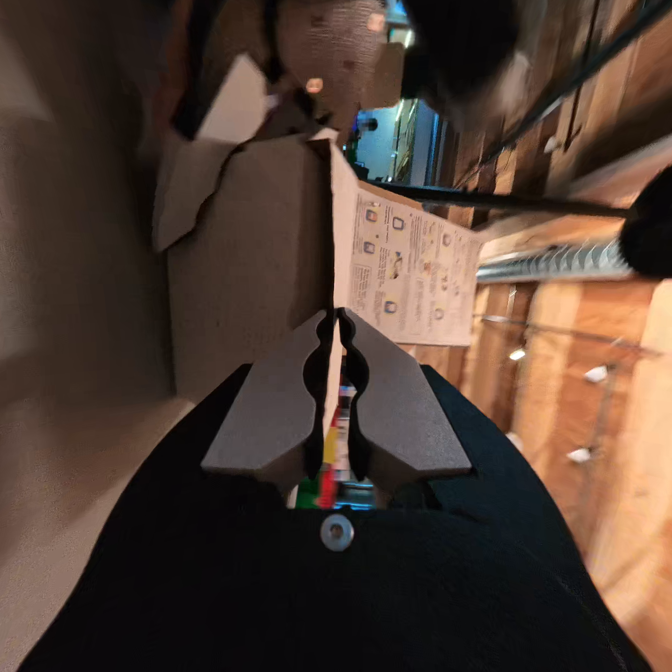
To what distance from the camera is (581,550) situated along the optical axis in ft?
9.370

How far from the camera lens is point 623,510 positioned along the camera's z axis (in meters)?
2.232

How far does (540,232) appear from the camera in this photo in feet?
9.807

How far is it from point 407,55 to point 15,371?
2.262 m

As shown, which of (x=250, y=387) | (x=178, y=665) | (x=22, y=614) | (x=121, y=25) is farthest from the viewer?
(x=121, y=25)

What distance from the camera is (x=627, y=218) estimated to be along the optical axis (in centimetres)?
90.1

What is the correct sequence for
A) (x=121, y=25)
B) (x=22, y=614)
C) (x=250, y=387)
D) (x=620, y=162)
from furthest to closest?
(x=620, y=162), (x=121, y=25), (x=22, y=614), (x=250, y=387)

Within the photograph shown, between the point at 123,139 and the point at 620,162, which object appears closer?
the point at 123,139

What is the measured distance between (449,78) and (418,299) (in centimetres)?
56.0

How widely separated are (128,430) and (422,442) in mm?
168

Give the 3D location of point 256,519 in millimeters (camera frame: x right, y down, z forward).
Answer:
(-14, 33, 51)

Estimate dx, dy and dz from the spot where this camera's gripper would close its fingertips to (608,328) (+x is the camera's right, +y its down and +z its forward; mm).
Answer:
(2657, -56, 2596)

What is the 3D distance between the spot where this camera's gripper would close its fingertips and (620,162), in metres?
2.366

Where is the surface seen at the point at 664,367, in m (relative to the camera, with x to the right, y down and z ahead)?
(2.377, 0.229, 2.040)

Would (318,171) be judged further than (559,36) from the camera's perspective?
No

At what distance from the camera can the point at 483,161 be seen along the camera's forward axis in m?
4.675

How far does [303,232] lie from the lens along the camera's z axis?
5.13 inches

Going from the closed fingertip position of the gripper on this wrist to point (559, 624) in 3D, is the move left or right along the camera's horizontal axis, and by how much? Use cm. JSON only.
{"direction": "right", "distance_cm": 3.2}

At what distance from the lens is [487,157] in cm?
450.7

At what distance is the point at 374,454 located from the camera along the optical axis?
0.069 metres

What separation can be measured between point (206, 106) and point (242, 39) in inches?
1.08

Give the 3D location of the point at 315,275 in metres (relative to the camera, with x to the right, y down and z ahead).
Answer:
(-0.010, -0.030, 0.138)

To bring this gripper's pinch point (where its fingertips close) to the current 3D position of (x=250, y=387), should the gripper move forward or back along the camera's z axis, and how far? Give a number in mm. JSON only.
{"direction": "back", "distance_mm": 68}

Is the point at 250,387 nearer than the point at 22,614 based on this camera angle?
Yes

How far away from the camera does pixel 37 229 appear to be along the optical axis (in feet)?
0.342

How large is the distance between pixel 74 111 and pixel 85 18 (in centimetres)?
3.9

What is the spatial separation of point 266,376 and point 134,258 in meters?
0.122
